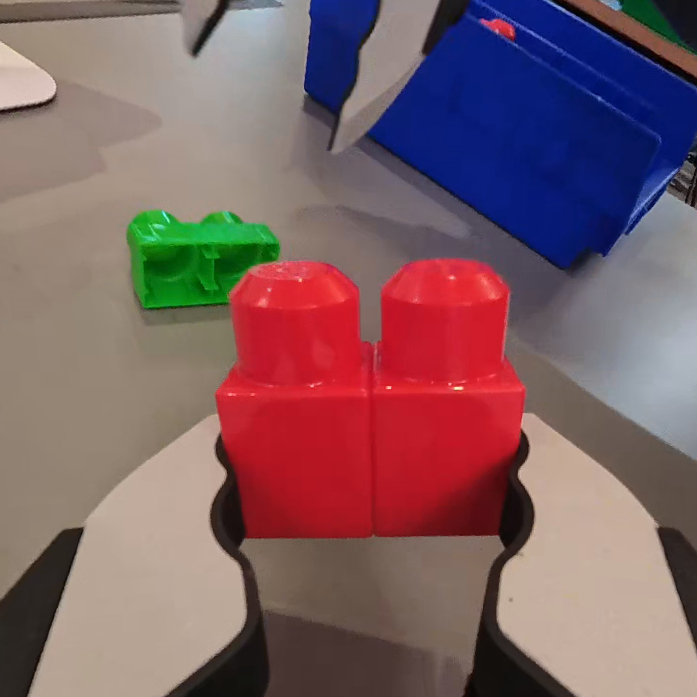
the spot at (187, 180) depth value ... 345 mm
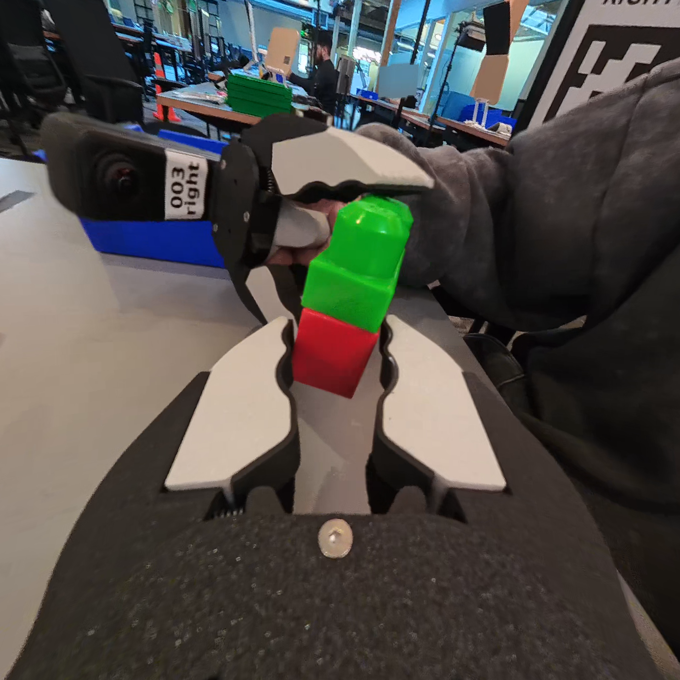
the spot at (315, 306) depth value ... 110 mm
